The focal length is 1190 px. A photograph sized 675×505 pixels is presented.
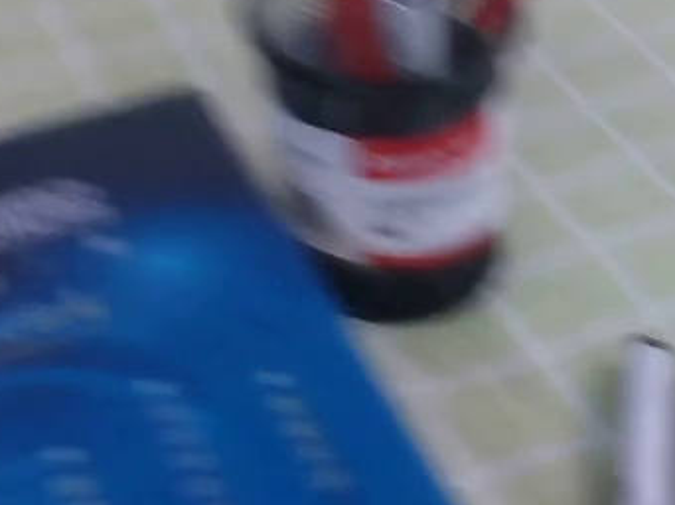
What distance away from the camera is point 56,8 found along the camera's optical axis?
0.584 meters

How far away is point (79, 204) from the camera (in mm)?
379

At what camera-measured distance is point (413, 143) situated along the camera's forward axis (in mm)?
371

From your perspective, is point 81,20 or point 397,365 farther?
point 81,20

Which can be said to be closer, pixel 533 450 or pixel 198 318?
pixel 198 318

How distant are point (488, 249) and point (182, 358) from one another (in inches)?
5.13

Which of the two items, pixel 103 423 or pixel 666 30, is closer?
pixel 103 423

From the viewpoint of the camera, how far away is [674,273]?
0.438m

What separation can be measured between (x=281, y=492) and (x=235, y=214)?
0.350 feet

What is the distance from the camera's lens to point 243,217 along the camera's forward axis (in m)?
0.371

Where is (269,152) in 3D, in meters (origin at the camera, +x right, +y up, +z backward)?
(-0.028, 0.041, -0.497)

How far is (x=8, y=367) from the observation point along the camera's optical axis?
0.331 metres

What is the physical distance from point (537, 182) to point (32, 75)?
228 mm

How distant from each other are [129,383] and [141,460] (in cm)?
2.7

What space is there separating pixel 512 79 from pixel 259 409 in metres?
0.270

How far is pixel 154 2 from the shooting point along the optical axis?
0.586 meters

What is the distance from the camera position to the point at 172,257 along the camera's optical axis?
0.359 meters

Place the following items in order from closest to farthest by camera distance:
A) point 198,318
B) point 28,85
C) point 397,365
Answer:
point 198,318
point 397,365
point 28,85

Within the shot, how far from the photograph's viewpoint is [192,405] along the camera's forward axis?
1.039ft

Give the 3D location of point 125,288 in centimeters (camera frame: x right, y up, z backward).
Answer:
(-6.1, -1.1, -35.0)

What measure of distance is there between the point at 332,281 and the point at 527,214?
93 mm

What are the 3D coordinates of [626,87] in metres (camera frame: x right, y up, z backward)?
(0.128, 0.073, -0.528)

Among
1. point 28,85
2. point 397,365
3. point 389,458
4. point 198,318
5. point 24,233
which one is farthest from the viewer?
point 28,85
